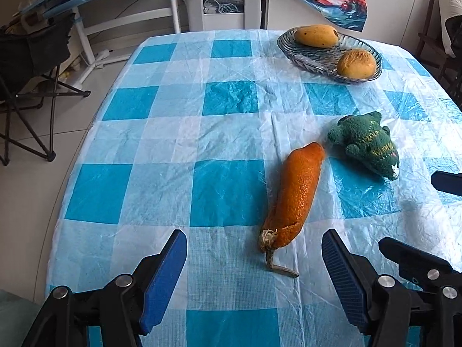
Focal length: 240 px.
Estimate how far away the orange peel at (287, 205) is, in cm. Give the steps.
Real span ≈ 2.4 cm
Edge pixels: (272, 202), (309, 211)
Span in the image = √((309 - 272)² + (211 - 202)²) = 38 px
Depth = focal length · real span / span in the image = 240 · 2.4 / 38 = 15.2 cm
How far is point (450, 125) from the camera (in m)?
0.231
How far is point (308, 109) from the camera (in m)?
0.231
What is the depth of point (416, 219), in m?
0.160
